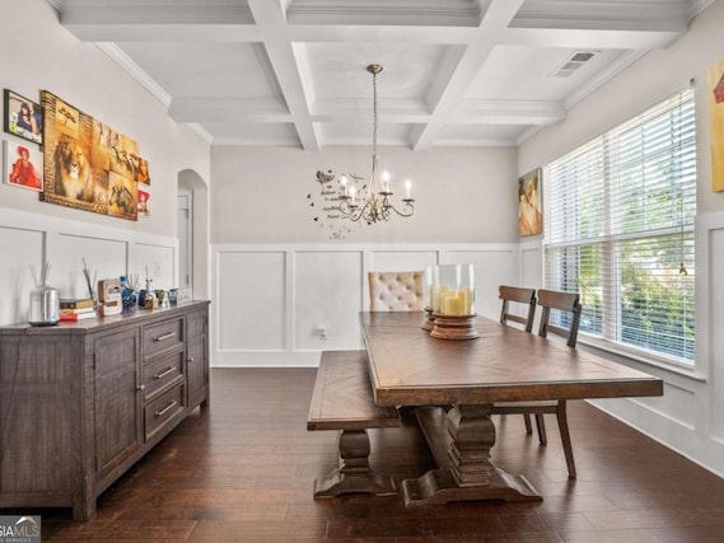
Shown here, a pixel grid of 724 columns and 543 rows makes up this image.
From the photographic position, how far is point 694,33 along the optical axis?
2435mm

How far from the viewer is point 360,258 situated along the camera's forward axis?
4.87m

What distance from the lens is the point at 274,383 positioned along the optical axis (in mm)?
4115

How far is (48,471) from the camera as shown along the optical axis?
1.84 m

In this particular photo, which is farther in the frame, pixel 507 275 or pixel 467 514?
pixel 507 275

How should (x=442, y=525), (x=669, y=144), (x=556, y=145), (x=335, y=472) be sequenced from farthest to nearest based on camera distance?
(x=556, y=145), (x=669, y=144), (x=335, y=472), (x=442, y=525)

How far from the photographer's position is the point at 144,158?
3.39 m

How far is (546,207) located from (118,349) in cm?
399

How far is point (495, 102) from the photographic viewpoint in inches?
152

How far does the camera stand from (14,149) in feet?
6.73

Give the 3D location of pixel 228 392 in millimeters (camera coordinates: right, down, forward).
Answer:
(-1207, 1093, 3828)

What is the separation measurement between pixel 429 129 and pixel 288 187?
1734 mm

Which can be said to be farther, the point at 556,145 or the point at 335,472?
the point at 556,145

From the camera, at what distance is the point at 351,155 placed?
4896 millimetres

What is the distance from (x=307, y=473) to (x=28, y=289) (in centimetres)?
170

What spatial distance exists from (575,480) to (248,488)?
1.68 metres

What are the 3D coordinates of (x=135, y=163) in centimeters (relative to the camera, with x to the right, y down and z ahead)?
(-171, -82, 321)

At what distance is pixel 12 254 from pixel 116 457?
1.10 metres

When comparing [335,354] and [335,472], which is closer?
[335,472]

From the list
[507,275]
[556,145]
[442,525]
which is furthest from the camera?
[507,275]

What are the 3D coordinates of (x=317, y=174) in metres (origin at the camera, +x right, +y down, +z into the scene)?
(-0.51, -1.12, 4.87)

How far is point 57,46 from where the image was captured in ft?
7.83

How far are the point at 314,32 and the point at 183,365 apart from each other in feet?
7.62
